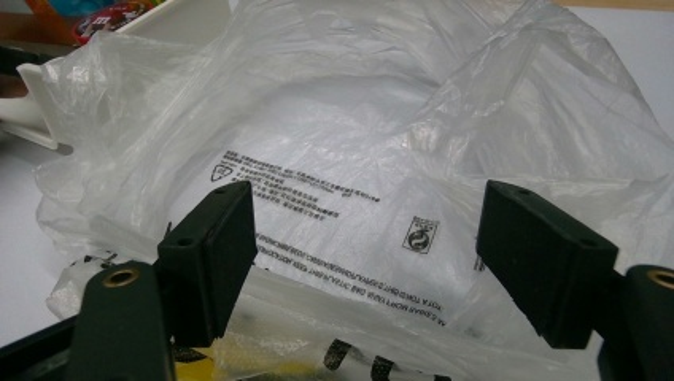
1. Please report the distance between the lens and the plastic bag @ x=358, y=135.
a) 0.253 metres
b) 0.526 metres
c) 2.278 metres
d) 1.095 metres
a
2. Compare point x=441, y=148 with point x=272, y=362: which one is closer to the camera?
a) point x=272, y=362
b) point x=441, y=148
a
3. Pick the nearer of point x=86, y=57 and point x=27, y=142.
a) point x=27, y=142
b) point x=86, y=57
b
